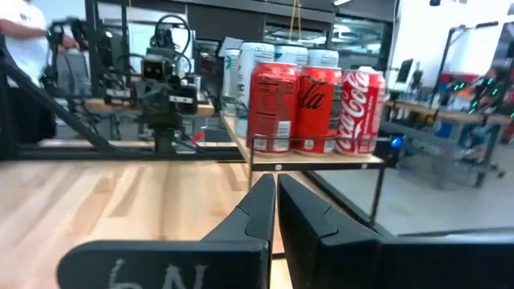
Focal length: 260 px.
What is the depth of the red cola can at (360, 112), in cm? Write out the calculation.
Actual span ~ 12.1 cm
Edges: (357, 153), (365, 70)
Apparent span = sqrt((365 - 357)**2 + (153 - 70)**2) = 83 px
Distance = focal length * actual span / apparent span = 260 * 12.1 / 83 = 37.9 cm
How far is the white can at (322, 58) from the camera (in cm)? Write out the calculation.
Actual span ~ 5.0 cm
Edges: (308, 58), (338, 58)
Apparent span = 338 - 308 = 30 px
Distance = focal length * actual span / apparent span = 260 * 5.0 / 30 = 43.3 cm
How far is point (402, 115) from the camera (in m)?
3.49
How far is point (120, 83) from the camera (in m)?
0.54
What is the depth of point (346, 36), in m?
4.03
